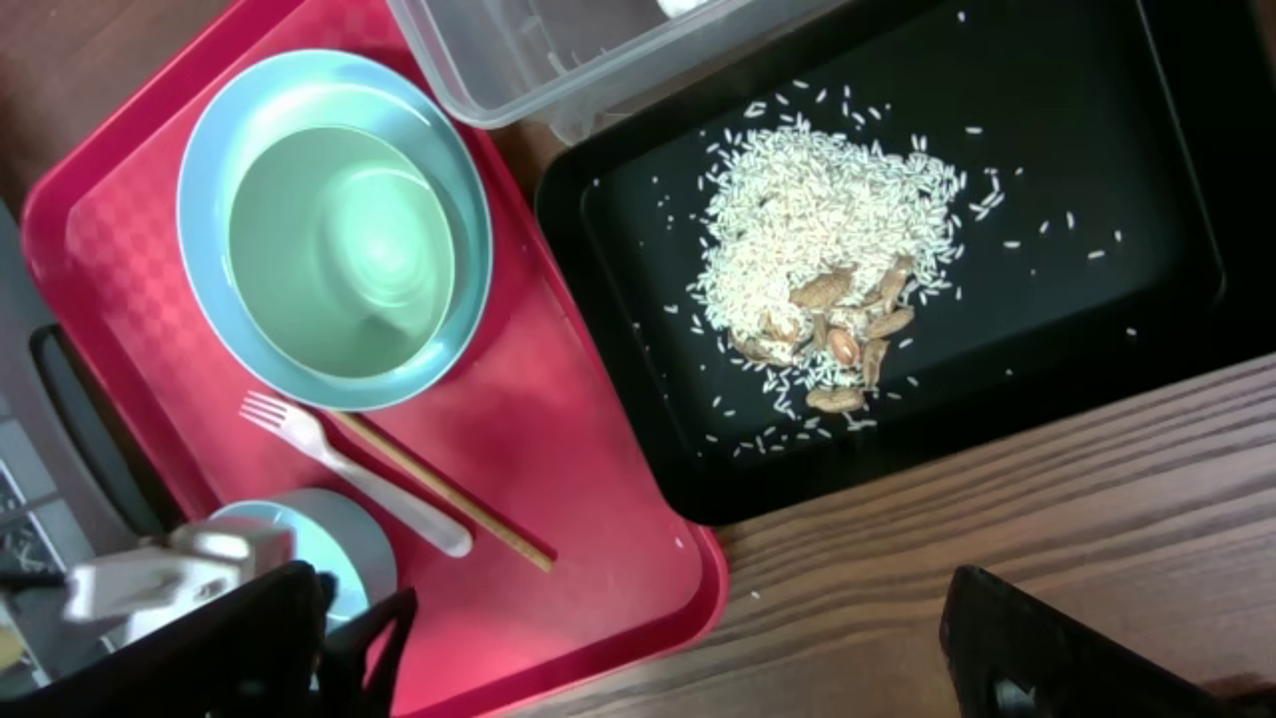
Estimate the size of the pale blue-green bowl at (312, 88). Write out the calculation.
True span ~ 18.5 cm
Edge pixels: (252, 66), (416, 394)
Span in pixels = sqrt((416 - 252)**2 + (394 - 66)**2) = 367 px
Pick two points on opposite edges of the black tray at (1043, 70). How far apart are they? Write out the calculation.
True span ~ 26.4 cm
Edge pixels: (591, 329), (1182, 136)
Span in pixels = sqrt((1182 - 591)**2 + (329 - 136)**2) = 622 px
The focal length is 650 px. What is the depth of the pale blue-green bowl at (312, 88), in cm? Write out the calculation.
Distance from the camera = focal length * true span / span in pixels = 650 * 18.5 / 367 = 32.8 cm
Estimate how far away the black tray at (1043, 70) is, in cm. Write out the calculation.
Distance from the camera = focal length * true span / span in pixels = 650 * 26.4 / 622 = 27.6 cm
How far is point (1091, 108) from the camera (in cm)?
26.9
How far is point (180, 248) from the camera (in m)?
0.352
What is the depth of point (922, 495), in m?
0.323
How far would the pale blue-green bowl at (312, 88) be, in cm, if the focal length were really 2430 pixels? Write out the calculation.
Distance from the camera = focal length * true span / span in pixels = 2430 * 18.5 / 367 = 122.5 cm
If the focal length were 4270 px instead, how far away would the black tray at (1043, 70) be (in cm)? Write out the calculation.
Distance from the camera = focal length * true span / span in pixels = 4270 * 26.4 / 622 = 181.2 cm
